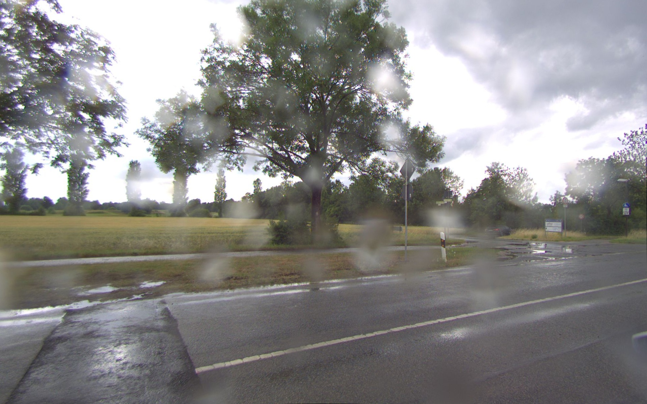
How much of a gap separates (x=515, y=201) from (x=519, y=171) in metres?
5.01

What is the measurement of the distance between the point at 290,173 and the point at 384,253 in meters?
6.89

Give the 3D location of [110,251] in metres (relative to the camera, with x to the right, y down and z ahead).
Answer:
(-7.49, 1.58, 11.50)

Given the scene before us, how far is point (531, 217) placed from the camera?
53.9 metres

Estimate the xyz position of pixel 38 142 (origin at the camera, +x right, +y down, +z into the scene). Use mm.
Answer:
(-11758, -2445, 13568)

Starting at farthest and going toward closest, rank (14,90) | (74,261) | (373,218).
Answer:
(373,218)
(14,90)
(74,261)

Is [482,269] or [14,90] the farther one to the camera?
[14,90]

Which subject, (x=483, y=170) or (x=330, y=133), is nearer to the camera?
(x=330, y=133)

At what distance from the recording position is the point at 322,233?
18376mm

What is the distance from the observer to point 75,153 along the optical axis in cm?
1420

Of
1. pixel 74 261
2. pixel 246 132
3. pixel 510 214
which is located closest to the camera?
pixel 74 261

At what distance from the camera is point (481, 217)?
2110 inches

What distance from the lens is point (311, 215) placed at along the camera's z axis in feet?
59.3

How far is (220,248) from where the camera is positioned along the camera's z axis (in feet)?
43.0

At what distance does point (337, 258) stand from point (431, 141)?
10.9m

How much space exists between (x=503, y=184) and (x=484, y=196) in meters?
3.18

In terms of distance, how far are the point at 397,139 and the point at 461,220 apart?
50.4 meters

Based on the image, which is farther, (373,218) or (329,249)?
(373,218)

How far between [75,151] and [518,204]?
5633cm

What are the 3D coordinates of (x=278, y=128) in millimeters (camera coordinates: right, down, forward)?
(-2178, -3328, 15098)

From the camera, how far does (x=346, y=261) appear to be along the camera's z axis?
401 inches

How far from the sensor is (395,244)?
1671 cm

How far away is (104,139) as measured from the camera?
47.0 ft
